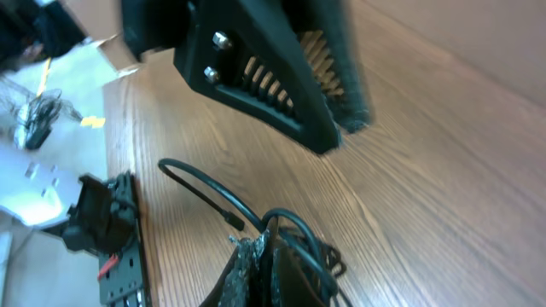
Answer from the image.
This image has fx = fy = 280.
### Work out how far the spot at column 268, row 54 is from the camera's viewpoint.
The spot at column 268, row 54 sits about 108 mm away.

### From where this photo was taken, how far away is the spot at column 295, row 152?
539 mm.

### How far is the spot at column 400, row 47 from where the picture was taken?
It's about 659 mm away.

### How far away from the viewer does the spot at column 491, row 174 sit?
It's 439 mm away.

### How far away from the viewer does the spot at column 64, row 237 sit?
372 mm, roughly.

